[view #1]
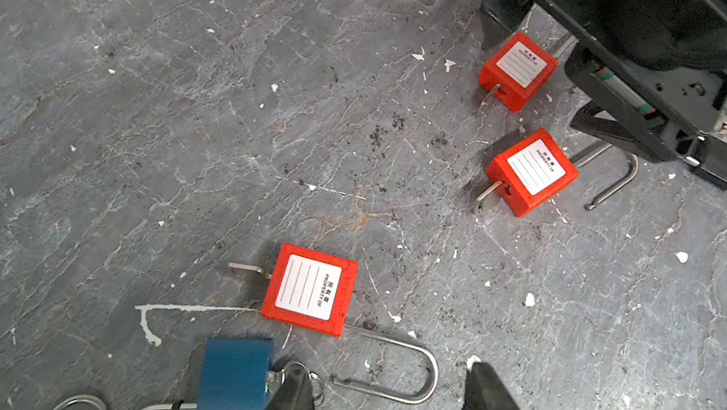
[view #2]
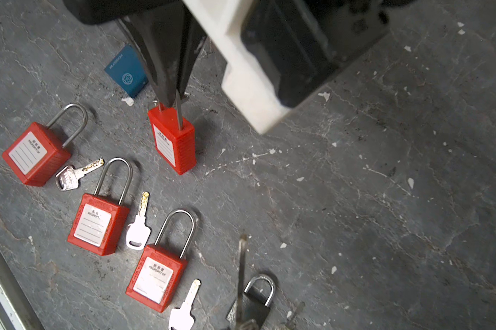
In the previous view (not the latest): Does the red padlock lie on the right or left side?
right
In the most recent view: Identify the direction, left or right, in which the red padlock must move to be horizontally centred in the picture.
right
